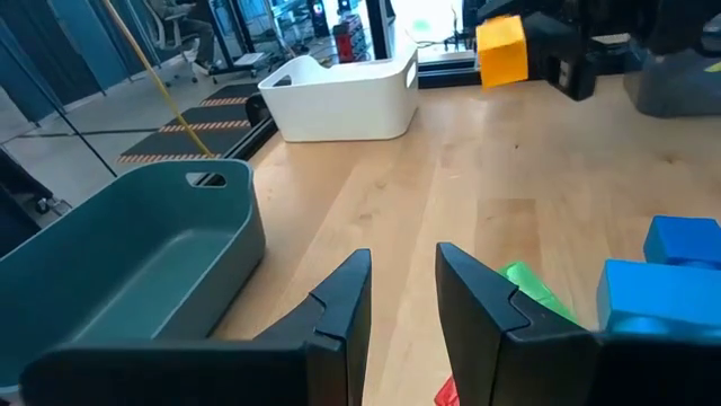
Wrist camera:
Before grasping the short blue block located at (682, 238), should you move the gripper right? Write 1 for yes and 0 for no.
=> 1
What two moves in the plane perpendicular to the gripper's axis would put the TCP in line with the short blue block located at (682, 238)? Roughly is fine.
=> 18 cm to the right / 4 cm down
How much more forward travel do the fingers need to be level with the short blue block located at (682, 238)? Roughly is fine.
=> ~10 cm
